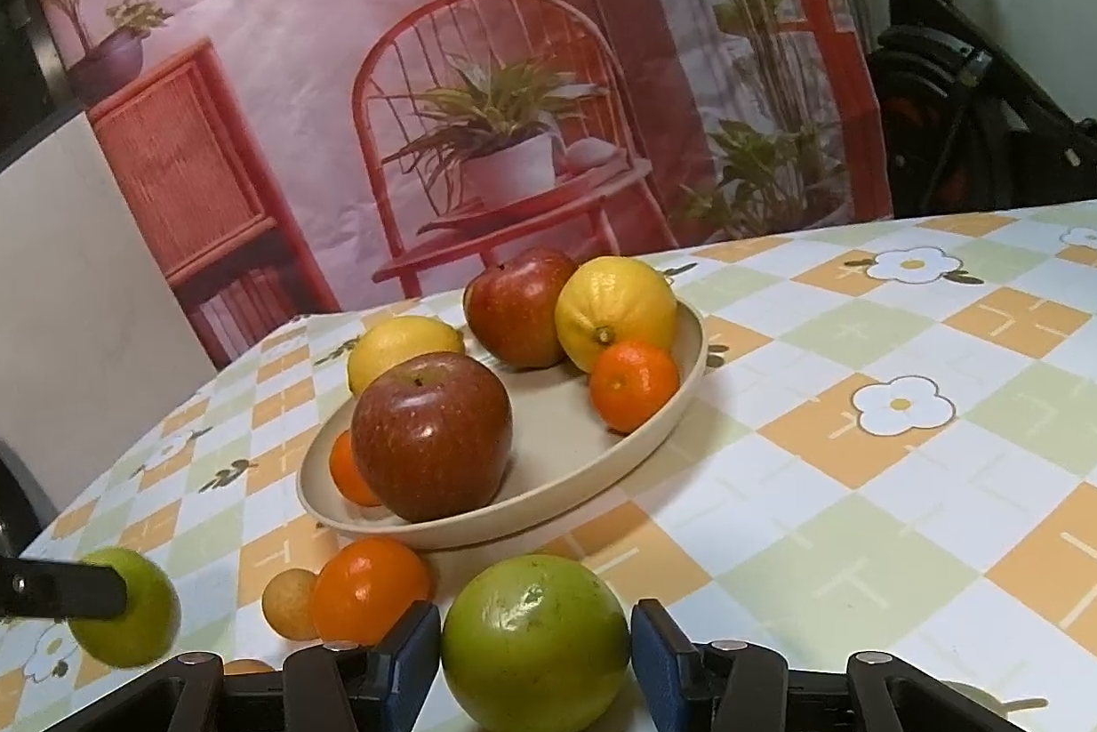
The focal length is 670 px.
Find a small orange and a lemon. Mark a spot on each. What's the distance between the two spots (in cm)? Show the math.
Small orange: at (633, 379), depth ≈ 24.6 cm
Lemon: at (612, 298), depth ≈ 26.6 cm
Offset in the image plane ≈ 3.6 cm
Depth offset = 26.6 - 24.6 = 2.0 cm
Distance = √(offset in the image plane² + depth offset²) = √(3.6² + 2.0²) = 4.1 cm
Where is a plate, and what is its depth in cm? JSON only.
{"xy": [554, 451], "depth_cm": 27.7}
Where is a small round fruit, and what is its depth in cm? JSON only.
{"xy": [139, 636], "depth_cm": 19.6}
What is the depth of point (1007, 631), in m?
0.132
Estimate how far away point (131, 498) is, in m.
0.445
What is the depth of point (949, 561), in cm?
15.7
